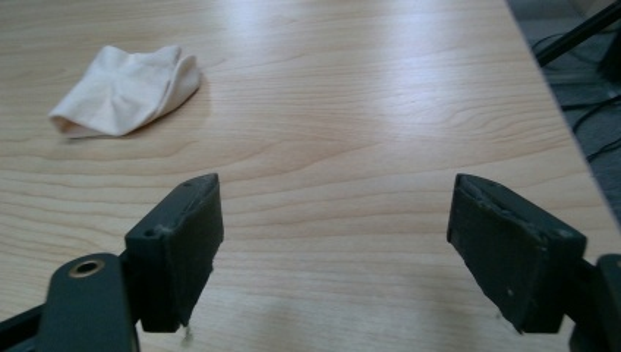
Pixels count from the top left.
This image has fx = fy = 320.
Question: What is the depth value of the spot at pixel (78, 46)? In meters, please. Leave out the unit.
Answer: 0.335

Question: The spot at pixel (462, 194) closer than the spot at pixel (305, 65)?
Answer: yes

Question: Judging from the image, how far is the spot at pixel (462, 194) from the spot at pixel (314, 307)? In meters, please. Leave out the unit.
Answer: 0.066

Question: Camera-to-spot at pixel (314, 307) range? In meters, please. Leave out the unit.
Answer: 0.116

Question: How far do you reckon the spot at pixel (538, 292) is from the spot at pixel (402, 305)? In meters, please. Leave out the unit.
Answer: 0.055

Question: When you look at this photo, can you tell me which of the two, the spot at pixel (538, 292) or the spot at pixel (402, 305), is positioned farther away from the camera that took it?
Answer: spot at pixel (402, 305)

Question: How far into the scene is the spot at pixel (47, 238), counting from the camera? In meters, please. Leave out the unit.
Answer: 0.160

